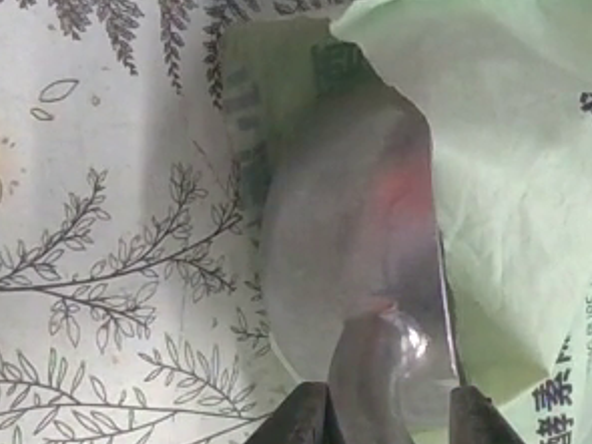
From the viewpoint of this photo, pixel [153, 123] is 19.3 centimetres away.
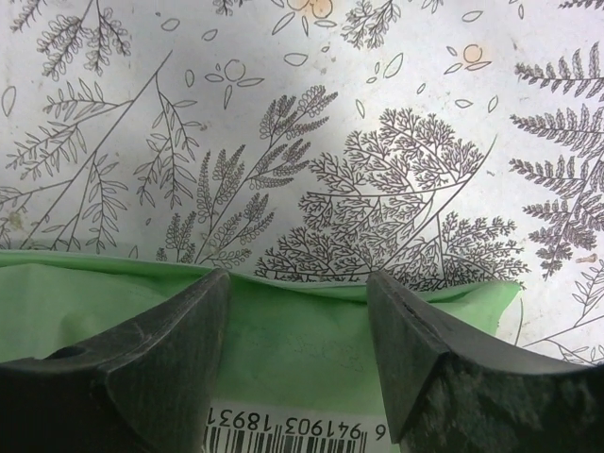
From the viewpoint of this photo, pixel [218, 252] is 16.7 centimetres away.
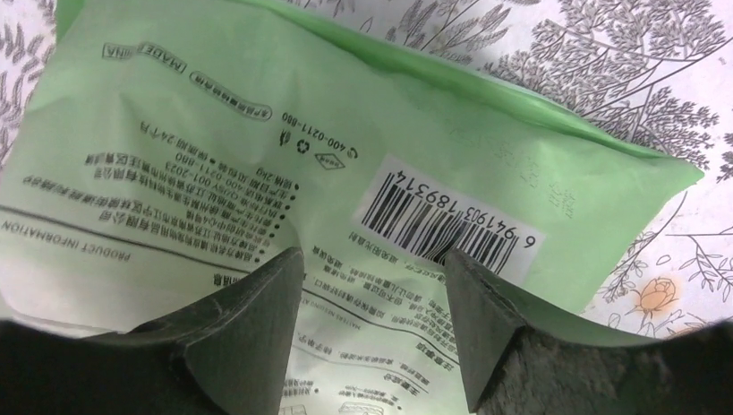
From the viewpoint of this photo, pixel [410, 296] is 15.9 centimetres away.
